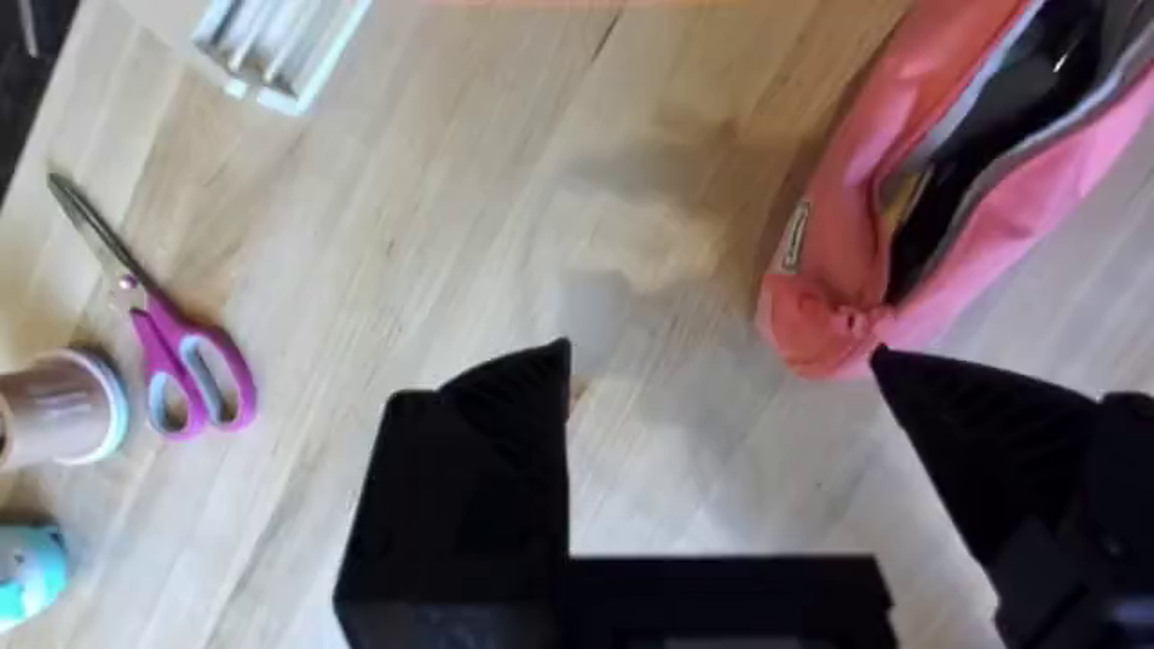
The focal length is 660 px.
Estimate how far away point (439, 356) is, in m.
0.402
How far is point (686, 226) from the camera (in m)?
0.368
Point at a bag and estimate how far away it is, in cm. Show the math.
Position in the image: (996, 118)
Edges: (856, 101), (1042, 234)
Apparent size = √((1042 − 856)² + (234 − 101)²) = 229 px
Physical size ≈ 9.9 cm
Depth = focal length × physical size ÷ apparent size = 660 × 9.9 ÷ 229 = 28.5 cm
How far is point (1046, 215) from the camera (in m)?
0.276
